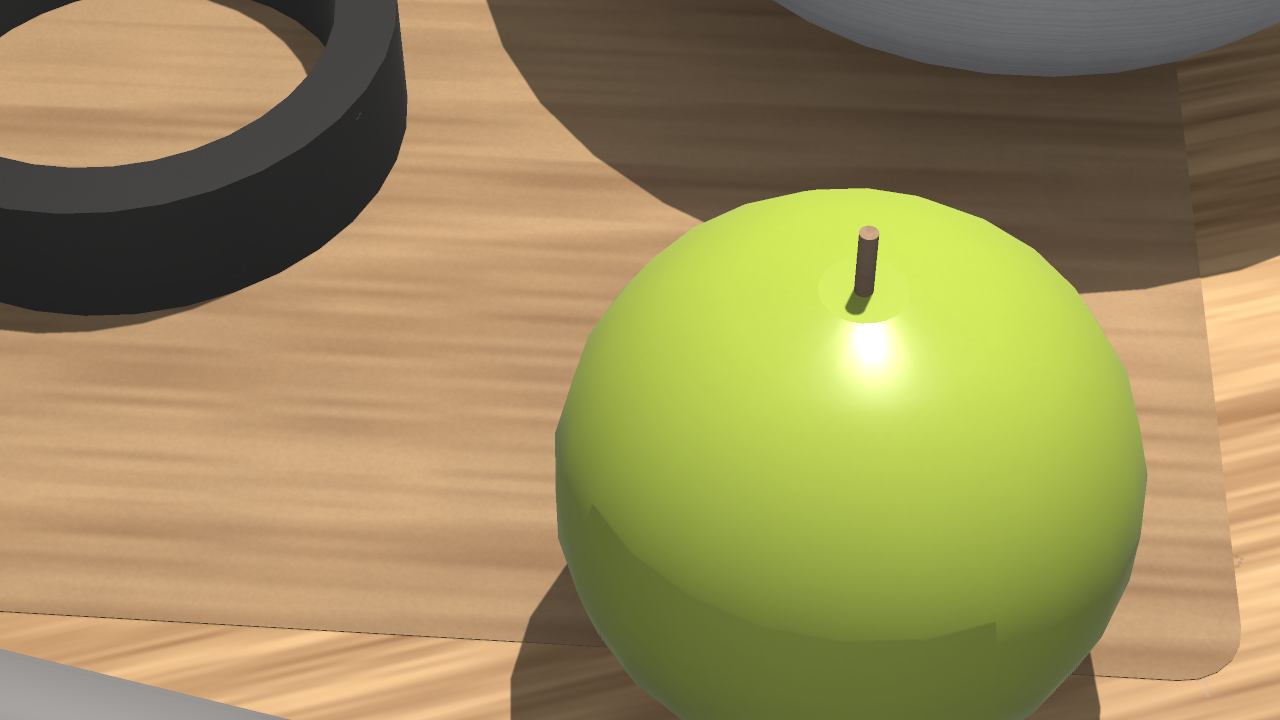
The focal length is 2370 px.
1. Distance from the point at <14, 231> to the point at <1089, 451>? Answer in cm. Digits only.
18.4
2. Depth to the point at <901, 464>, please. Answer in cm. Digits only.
28.7
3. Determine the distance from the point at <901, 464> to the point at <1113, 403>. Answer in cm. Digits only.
3.5
